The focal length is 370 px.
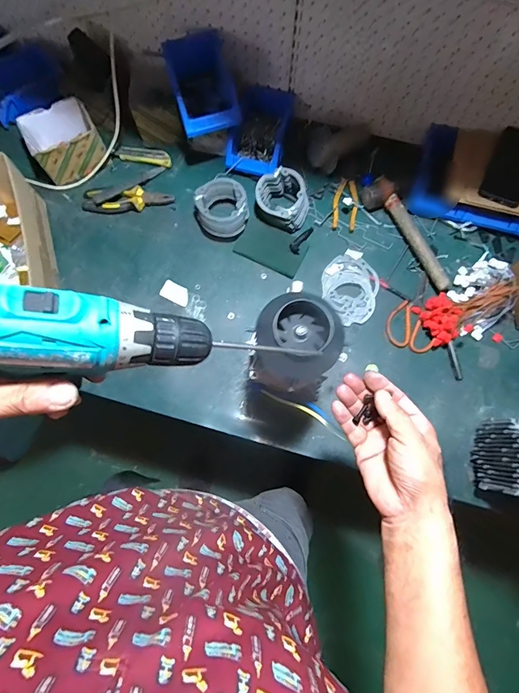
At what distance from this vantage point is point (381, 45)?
683 millimetres

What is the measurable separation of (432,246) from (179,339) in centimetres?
72.7

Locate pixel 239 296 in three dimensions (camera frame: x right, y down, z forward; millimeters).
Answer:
(-43, -107, 800)

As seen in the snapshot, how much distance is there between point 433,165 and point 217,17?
513 mm

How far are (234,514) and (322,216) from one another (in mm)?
629

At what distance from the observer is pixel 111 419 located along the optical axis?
1.463m

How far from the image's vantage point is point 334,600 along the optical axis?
1.328 metres

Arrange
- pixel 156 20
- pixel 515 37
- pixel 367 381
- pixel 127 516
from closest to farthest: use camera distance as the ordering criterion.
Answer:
pixel 127 516, pixel 367 381, pixel 515 37, pixel 156 20

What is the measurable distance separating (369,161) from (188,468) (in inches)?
49.59

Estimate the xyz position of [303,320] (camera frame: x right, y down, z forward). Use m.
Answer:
(0.054, -0.032, 0.460)

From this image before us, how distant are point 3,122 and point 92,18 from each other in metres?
0.303

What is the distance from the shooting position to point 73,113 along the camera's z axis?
796 mm

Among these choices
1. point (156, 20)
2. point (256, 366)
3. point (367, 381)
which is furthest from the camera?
point (156, 20)

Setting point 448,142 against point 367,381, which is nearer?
point 367,381

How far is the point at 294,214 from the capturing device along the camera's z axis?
2.507 feet

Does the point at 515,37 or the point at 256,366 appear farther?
the point at 515,37

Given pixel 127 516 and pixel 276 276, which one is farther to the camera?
pixel 276 276

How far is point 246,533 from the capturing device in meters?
0.392

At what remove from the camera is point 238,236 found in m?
0.821

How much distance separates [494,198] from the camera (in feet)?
2.413

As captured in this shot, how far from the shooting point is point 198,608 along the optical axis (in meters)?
0.233

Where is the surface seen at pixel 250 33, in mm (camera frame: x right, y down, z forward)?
(-18, -607, 728)

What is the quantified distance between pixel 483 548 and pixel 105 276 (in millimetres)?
1883
